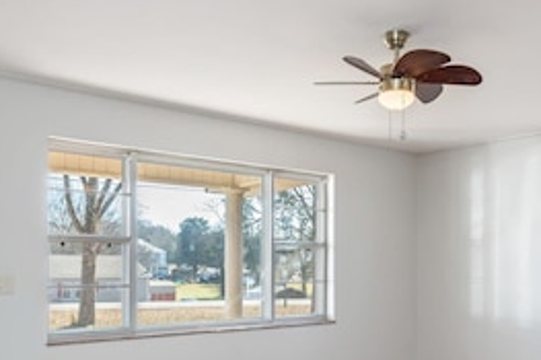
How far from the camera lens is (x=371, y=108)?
4598mm

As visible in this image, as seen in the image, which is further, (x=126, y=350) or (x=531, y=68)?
(x=126, y=350)

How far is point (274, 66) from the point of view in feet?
12.3

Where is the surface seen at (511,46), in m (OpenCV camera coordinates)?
(1.30, -0.70, 3.31)

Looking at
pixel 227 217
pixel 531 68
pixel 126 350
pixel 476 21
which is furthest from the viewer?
pixel 227 217

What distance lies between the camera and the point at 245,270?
533 centimetres

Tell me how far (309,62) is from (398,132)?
78.3 inches

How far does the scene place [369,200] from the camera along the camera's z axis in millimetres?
6036

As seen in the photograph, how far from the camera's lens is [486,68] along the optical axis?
3667 millimetres

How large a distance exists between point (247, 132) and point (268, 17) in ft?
7.41

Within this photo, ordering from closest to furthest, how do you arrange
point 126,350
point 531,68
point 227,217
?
point 531,68 → point 126,350 → point 227,217

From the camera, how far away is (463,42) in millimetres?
3266

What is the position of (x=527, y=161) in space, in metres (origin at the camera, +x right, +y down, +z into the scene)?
(2.33, -0.16, 5.42)

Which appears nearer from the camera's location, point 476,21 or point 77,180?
point 476,21

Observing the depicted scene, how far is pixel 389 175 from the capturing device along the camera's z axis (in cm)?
622

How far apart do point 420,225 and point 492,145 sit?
3.72 feet

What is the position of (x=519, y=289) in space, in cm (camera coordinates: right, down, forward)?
(228, 100, 535)

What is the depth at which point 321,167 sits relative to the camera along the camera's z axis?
5.70 m

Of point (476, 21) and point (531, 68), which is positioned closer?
point (476, 21)

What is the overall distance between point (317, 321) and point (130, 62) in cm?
294

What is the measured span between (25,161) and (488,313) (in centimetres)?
415

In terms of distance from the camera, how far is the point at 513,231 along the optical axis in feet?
18.0

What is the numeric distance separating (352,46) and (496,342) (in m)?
3.50
